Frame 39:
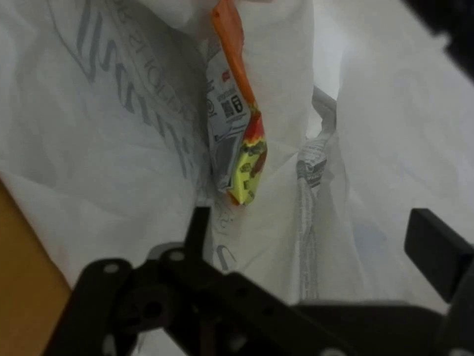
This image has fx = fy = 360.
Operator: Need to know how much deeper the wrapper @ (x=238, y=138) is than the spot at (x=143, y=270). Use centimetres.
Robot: Approx. 9.4 cm.
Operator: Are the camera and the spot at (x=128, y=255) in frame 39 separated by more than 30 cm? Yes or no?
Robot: No.
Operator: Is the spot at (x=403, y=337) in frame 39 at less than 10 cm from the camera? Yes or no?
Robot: Yes.
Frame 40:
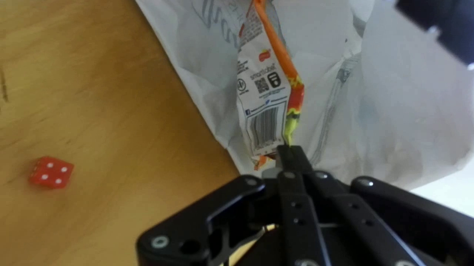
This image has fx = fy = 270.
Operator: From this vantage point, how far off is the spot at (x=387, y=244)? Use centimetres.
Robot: Approx. 7.6 cm.
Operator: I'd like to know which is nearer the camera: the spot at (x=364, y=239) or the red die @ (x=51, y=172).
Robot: The spot at (x=364, y=239).
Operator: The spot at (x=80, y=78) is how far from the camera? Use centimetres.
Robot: Approx. 18.3 cm.
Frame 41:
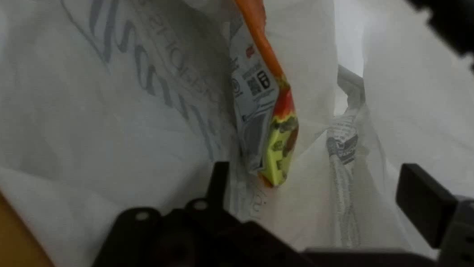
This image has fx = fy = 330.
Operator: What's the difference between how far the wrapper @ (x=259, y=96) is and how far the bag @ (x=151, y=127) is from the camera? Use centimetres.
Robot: Approx. 3.5 cm.
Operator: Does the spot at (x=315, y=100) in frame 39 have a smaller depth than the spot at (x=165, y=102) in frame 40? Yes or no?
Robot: No.
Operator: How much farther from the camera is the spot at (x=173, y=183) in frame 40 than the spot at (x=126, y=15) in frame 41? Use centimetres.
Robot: 5.7 cm.
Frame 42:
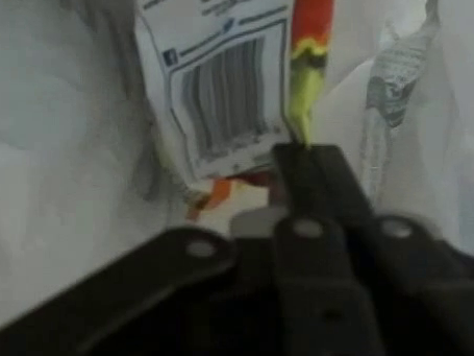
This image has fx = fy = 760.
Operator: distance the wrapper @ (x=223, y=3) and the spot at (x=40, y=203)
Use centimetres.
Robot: Approx. 7.8 cm.
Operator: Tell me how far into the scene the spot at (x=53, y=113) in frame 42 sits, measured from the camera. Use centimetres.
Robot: Approx. 22.1 cm.
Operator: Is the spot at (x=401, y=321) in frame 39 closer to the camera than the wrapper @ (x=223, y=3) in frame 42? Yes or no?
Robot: Yes.
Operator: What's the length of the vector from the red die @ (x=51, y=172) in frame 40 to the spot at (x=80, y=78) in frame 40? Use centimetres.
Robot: Approx. 6.6 cm.
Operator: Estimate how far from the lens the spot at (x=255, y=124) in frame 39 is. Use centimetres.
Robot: Approx. 20.4 cm.
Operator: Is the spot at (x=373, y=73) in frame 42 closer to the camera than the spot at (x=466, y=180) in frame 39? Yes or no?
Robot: No.
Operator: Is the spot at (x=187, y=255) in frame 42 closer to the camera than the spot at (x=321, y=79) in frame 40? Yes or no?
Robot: Yes.
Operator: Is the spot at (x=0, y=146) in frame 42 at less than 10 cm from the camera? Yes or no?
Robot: No.
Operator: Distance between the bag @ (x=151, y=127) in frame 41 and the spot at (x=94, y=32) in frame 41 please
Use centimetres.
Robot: Approx. 4.7 cm.
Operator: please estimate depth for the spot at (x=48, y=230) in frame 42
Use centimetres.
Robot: Approx. 21.2 cm.
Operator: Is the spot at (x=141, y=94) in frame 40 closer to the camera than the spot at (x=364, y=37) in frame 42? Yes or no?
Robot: Yes.
